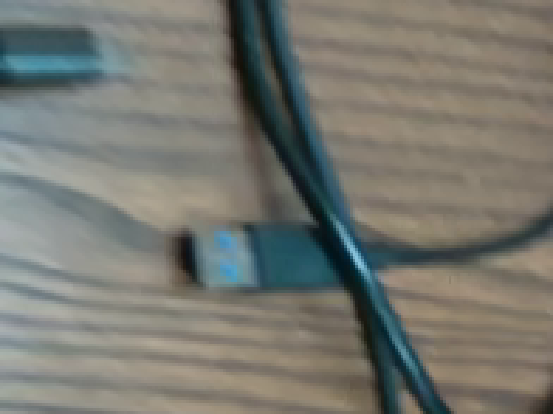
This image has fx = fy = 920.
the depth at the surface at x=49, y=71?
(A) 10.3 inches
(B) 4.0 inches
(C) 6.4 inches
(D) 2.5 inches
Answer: (C)
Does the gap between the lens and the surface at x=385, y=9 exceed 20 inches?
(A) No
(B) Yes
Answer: (A)
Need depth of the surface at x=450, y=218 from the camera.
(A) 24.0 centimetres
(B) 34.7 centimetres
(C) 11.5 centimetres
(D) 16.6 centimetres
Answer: (A)
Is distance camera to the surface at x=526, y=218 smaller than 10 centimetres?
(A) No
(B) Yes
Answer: (A)
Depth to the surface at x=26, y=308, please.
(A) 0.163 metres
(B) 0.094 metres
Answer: (A)
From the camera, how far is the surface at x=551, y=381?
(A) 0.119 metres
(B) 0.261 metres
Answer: (B)
